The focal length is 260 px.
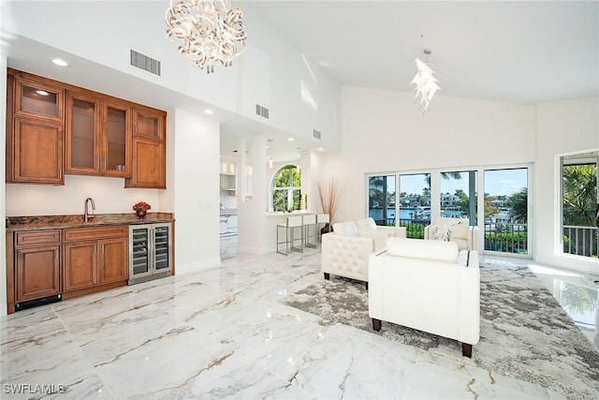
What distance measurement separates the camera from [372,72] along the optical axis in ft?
20.2

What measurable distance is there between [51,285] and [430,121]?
7763 mm

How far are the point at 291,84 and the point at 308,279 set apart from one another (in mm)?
4355

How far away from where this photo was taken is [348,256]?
3895 mm

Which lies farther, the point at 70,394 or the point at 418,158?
the point at 418,158

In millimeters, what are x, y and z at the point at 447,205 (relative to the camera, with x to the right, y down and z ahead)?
(3683, 139, 6465)

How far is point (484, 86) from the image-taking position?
16.6 feet

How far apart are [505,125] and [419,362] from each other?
18.9 ft

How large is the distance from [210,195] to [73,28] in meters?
2.86

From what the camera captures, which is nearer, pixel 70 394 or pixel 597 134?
pixel 70 394

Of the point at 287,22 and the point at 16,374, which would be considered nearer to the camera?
the point at 16,374

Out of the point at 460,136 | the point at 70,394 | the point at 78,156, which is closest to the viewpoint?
the point at 70,394

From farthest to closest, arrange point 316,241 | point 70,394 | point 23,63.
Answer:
point 316,241 → point 23,63 → point 70,394

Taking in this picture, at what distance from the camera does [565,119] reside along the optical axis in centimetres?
495

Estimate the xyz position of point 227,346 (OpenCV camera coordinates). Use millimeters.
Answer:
(-630, 1285, 2291)

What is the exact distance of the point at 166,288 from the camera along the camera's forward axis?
3805mm

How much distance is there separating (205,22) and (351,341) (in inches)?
130

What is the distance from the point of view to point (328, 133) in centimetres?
743

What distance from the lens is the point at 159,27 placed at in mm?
3553

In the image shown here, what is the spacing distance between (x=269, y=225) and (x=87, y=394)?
15.5 feet

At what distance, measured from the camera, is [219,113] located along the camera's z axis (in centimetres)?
467

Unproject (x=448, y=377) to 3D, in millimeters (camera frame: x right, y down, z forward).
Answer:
(1092, 1294, 1904)

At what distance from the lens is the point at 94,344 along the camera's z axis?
2326 millimetres
